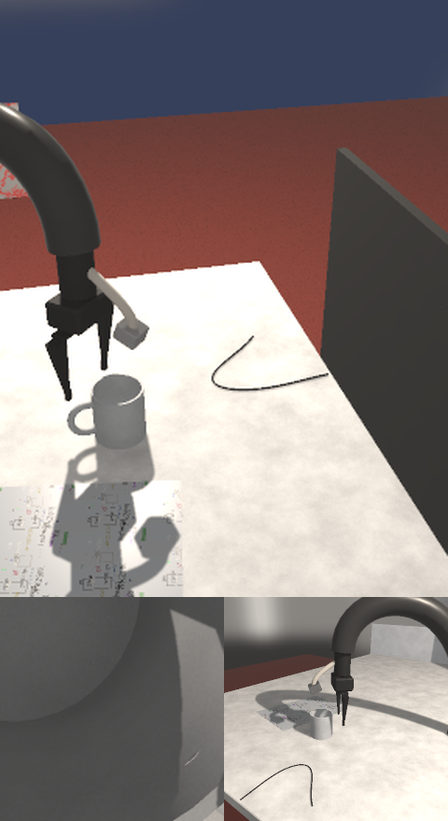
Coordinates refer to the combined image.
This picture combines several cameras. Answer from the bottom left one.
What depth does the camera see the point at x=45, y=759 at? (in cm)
13
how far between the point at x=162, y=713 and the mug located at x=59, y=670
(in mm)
44
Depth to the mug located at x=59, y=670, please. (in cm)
15
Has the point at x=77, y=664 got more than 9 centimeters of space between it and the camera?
yes
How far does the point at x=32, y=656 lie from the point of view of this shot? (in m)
0.15
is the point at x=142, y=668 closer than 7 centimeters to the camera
no
